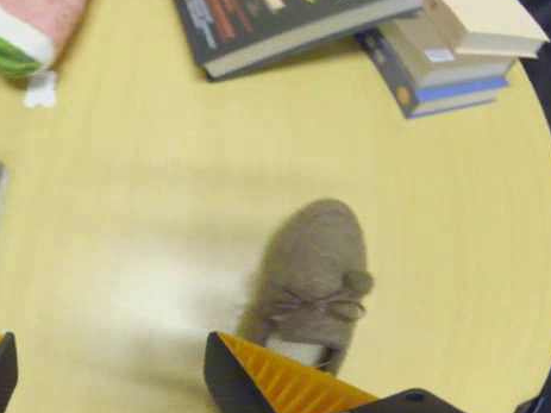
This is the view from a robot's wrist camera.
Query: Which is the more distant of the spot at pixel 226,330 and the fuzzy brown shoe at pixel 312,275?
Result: The spot at pixel 226,330
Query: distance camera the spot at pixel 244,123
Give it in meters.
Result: About 0.379 m
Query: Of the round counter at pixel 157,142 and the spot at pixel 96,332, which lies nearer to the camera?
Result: The spot at pixel 96,332
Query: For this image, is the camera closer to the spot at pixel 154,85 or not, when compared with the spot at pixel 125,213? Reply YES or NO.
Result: NO
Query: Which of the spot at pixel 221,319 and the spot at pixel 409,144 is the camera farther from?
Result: The spot at pixel 409,144
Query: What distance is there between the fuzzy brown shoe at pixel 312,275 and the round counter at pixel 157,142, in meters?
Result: About 0.217 m
